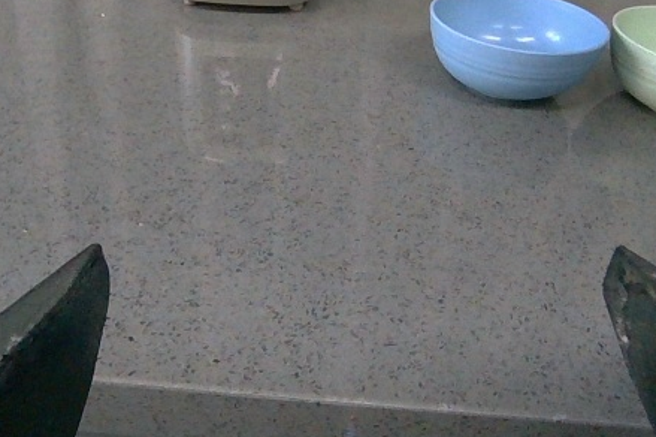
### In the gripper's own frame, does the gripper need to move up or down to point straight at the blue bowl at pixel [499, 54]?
Down

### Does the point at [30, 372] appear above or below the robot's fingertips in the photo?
Below

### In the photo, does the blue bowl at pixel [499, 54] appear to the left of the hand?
No

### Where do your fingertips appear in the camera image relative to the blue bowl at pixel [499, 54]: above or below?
Below

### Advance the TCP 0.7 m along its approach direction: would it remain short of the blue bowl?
No

